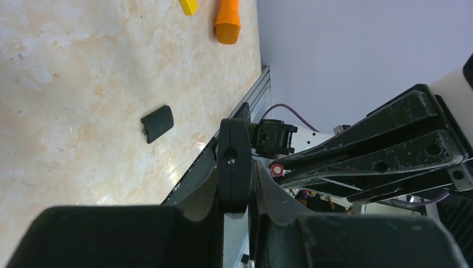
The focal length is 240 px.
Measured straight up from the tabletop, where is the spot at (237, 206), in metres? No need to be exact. It's 0.22 meters up.
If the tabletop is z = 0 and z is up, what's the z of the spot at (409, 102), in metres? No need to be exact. Its height is 0.29 meters.
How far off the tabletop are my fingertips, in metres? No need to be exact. I'd estimate 0.20 meters.
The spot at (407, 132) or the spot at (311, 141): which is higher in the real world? The spot at (407, 132) is higher.
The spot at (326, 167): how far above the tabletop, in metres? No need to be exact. It's 0.24 meters up.
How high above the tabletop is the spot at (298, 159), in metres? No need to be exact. It's 0.22 meters up.
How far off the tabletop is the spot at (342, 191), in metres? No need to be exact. Its height is 0.26 meters.
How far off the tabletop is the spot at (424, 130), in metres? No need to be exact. It's 0.30 meters up.
